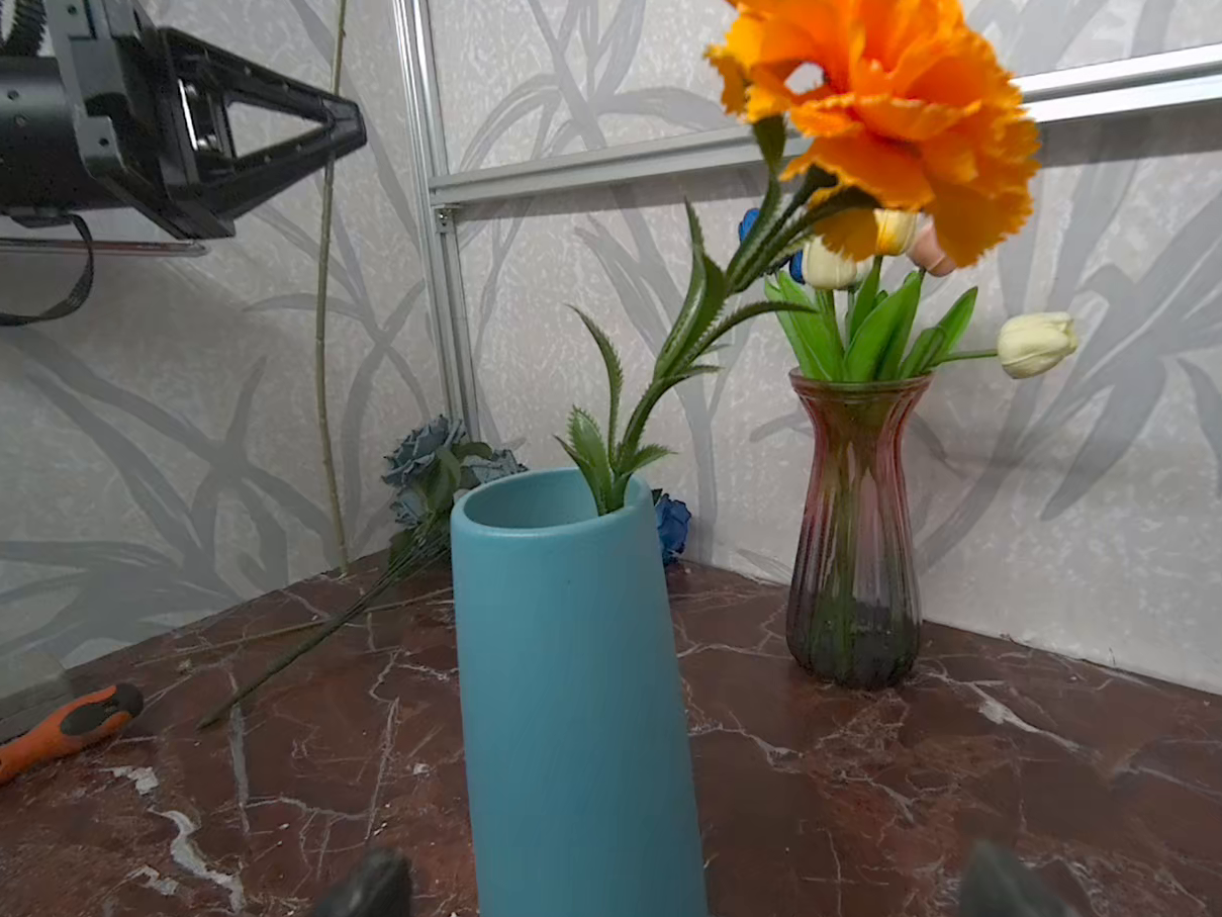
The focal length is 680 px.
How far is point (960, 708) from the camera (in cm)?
48.6
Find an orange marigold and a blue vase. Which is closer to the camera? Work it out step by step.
Orange marigold: pixel (915, 122), depth ~ 13.0 cm
Blue vase: pixel (571, 678), depth ~ 23.0 cm
Compare the depths: 13.0 < 23.0
Closer to the camera: orange marigold
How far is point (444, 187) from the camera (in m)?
0.843
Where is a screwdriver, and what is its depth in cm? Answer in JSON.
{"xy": [99, 713], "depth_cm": 48.7}
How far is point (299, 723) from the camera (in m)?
0.504
